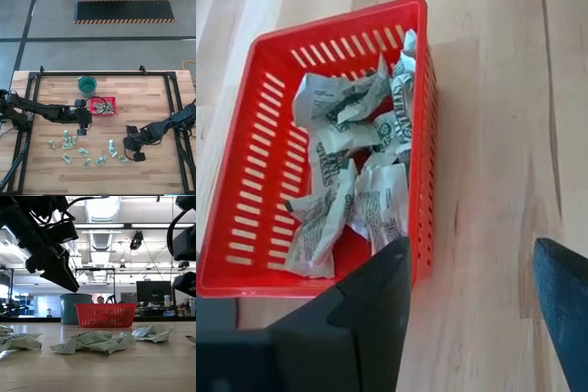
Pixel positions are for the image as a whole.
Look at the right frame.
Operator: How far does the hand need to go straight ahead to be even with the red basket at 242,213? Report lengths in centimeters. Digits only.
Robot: 9
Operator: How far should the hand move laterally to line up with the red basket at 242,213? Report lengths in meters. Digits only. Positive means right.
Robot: -0.12
